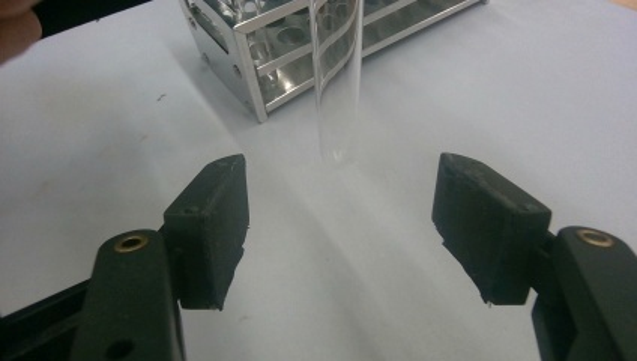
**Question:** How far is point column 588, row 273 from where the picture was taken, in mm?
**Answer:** Close to 58 millimetres.

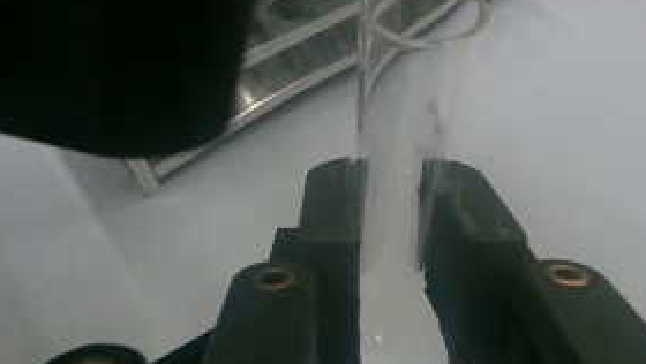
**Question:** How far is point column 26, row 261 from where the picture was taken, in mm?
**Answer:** Close to 200 millimetres.

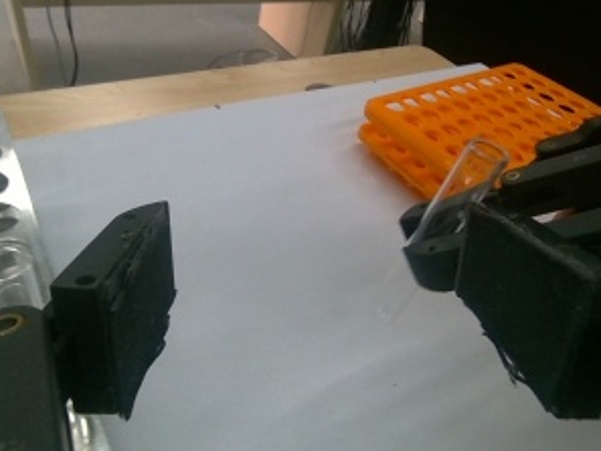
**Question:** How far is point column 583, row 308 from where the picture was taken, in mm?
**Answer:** Close to 70 millimetres.

